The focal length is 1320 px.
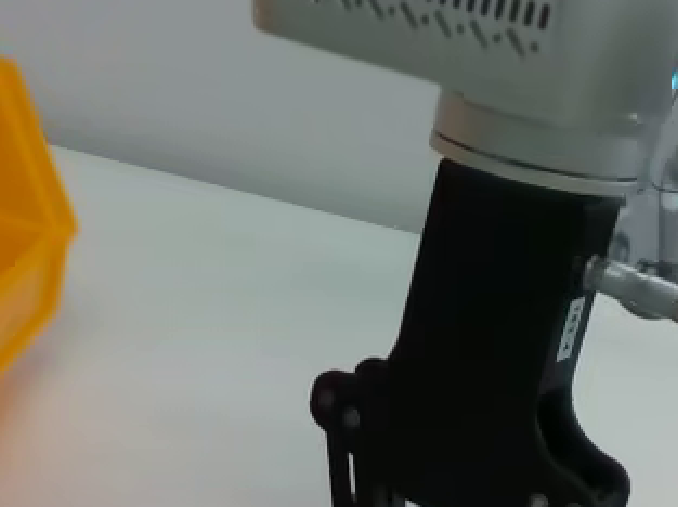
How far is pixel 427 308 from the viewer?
324 mm

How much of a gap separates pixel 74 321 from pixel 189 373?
2.47 inches

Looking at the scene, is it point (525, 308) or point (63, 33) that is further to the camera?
point (63, 33)

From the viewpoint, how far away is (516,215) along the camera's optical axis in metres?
0.306

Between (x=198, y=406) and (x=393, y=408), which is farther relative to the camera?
(x=198, y=406)

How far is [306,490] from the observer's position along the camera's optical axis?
1.592 feet

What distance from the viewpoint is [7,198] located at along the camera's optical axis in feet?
1.661

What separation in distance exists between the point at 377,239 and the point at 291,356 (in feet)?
0.637

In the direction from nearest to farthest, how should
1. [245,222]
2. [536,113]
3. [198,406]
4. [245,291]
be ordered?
1. [536,113]
2. [198,406]
3. [245,291]
4. [245,222]

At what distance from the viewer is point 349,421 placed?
353mm

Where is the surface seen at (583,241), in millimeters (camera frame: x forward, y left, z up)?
(308, -56, 3)

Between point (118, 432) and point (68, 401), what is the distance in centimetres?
2.7

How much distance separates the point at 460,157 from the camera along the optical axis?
12.15 inches

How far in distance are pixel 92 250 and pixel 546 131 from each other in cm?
41.1

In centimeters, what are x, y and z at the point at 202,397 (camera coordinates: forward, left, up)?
(53.6, 5.6, -5.9)

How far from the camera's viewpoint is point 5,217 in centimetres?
50.6

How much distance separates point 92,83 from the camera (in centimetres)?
82.4

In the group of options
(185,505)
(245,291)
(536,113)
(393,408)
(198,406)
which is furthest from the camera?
(245,291)

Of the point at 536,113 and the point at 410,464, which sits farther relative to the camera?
the point at 410,464

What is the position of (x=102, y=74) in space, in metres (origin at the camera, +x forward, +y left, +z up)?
(0.822, 0.148, 0.113)

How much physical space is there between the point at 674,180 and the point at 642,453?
130.5 centimetres

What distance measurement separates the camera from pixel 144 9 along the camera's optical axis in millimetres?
805

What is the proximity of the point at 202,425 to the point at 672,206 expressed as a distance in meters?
1.393
